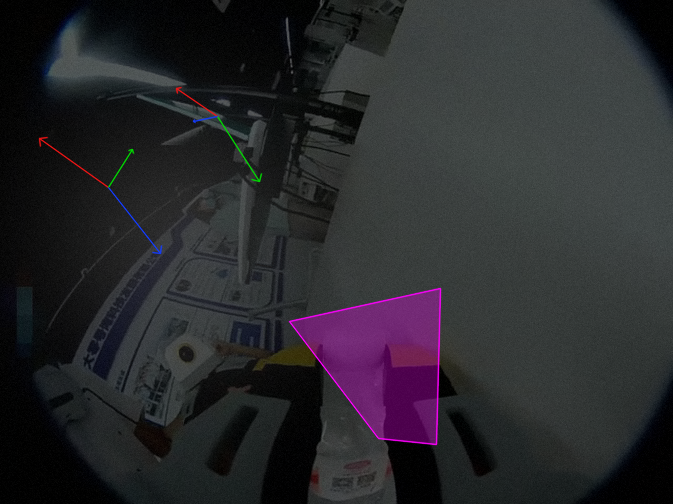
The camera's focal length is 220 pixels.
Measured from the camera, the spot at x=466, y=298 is 9.0 cm away.
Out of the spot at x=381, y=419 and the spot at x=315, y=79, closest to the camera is the spot at x=381, y=419.
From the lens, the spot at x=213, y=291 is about 187.5 cm away.
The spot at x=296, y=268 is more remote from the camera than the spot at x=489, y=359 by 255.5 cm.
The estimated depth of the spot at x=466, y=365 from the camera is 7.8 cm.
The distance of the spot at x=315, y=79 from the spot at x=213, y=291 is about 466.8 cm.
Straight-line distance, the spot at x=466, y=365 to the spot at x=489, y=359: 1.3 cm.
